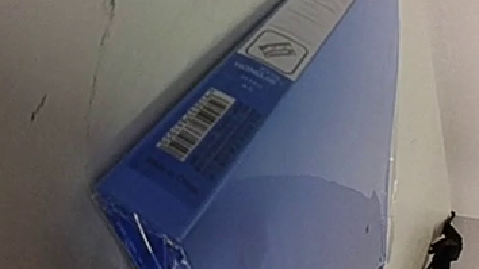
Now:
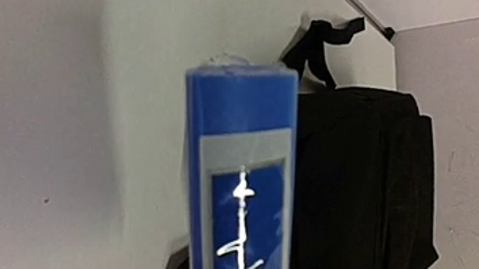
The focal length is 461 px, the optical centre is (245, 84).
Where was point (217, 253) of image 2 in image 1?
moved
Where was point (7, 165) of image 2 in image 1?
out of view
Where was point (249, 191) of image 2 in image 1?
moved
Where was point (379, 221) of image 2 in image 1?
out of view
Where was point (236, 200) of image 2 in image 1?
moved
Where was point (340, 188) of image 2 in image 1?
out of view
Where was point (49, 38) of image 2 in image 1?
out of view
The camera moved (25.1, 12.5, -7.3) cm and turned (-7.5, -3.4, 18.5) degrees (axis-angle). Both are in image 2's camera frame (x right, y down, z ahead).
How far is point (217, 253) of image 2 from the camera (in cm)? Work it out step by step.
Match in image 1: it moved, so can't triangulate
Depth ≈ 6.2 cm
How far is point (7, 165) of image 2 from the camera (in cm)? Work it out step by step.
Match in image 1: out of view, so can't triangulate
Depth ≈ 28.2 cm
